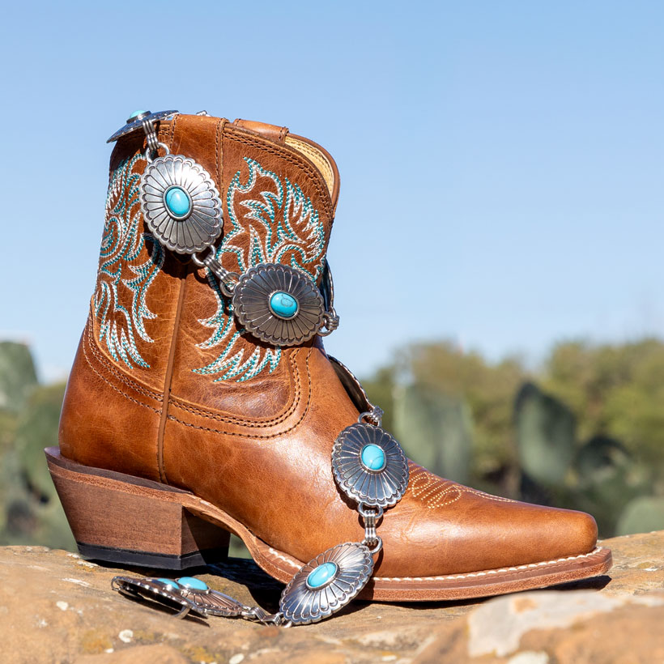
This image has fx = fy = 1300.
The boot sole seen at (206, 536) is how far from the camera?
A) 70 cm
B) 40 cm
A
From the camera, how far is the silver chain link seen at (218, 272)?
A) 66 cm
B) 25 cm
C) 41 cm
A
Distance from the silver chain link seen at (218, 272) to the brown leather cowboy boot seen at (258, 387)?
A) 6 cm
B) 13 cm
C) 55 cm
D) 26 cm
A
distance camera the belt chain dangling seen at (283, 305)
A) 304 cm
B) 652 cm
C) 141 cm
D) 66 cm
D
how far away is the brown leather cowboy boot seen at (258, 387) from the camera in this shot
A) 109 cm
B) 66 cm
B
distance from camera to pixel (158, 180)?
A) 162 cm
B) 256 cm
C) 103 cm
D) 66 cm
D
